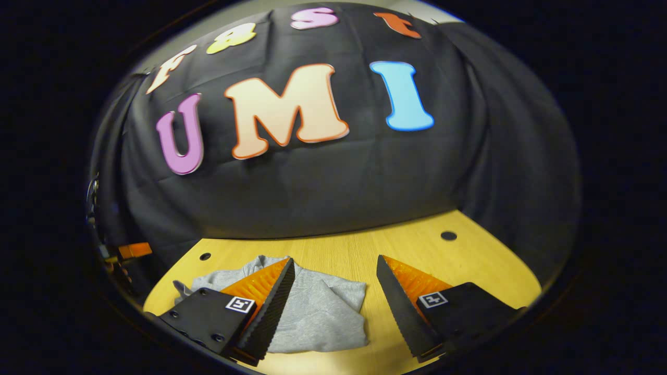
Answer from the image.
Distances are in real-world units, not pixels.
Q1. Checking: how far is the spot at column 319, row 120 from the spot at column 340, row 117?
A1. Approximately 6.2 centimetres.

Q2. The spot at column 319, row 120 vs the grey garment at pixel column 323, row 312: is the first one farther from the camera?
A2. Yep.

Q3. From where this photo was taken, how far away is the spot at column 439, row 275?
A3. Approximately 27.8 centimetres.

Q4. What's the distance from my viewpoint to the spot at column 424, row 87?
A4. Approximately 40.6 centimetres.

